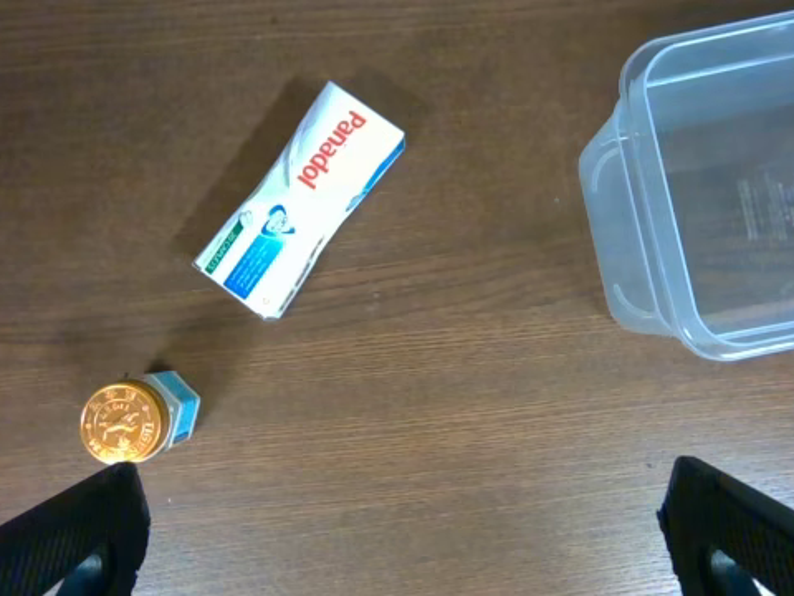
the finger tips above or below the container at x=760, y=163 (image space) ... Below.
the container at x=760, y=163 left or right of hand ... Right.
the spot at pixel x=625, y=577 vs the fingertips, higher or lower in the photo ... Lower.
